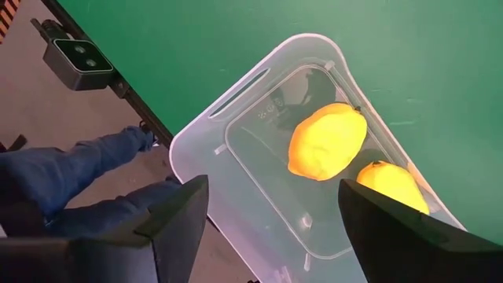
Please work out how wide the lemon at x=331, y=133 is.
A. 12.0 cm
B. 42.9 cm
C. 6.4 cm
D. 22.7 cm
C
